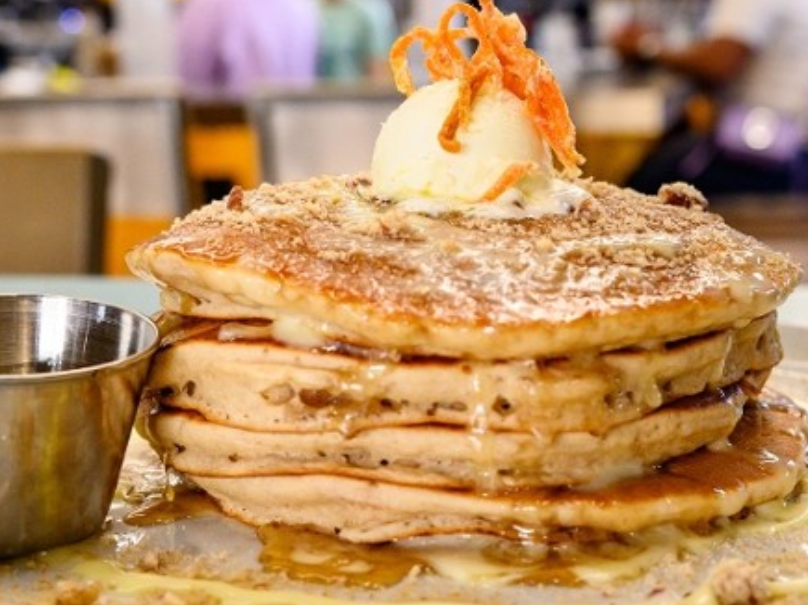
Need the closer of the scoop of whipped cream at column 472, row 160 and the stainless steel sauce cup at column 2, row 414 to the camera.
It looks like the stainless steel sauce cup is nearer.
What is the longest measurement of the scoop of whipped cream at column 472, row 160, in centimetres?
Somewhere around 4.5 centimetres.
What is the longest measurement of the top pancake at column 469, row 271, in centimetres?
Approximately 13.5 centimetres.
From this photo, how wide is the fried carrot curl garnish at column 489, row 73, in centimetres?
Something like 3.3 centimetres.
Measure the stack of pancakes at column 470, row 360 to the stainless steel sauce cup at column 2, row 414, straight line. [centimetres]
That's roughly 8.9 centimetres.
